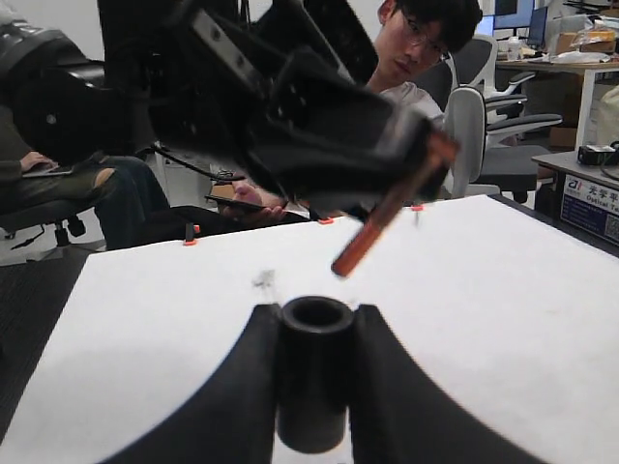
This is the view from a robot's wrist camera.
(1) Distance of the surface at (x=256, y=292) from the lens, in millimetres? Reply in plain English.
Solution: The distance from the camera to the surface at (x=256, y=292) is 508 millimetres.
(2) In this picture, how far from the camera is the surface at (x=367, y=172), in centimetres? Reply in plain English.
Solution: The range from the camera to the surface at (x=367, y=172) is 19.1 centimetres.
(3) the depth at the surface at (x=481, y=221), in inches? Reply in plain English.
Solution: In camera coordinates, the surface at (x=481, y=221) has a depth of 26.3 inches.
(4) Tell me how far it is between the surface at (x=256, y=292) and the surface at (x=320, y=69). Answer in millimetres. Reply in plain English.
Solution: The straight-line distance between the surface at (x=256, y=292) and the surface at (x=320, y=69) is 358 millimetres.
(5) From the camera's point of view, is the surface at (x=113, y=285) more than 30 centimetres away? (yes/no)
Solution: Yes.
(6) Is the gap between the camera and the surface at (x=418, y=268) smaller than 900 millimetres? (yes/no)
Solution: Yes.
